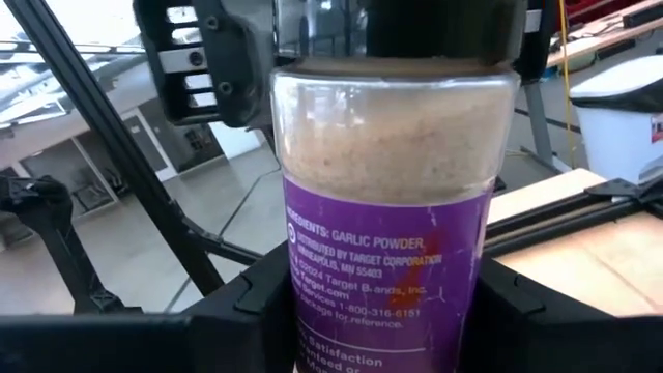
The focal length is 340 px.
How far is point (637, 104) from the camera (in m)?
1.632
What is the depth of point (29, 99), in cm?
410.5
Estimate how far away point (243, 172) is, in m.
5.005
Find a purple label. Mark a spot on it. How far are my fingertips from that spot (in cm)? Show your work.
Where the fingertips would meet: pixel (365, 245), depth: about 10.9 cm
Purple label: pixel (385, 258), depth: about 6.0 cm
Forward = object depth - fingertip depth = 6.0 - 10.9 = -4.9 cm
Right of the fingertips: about -0.1 cm
Down from the fingertips: about -0.6 cm
Distance = sqrt(forward^2 + right^2 + down^2) = sqrt((-4.9)^2 + (-0.1)^2 + (-0.6)^2) = 4.9 cm
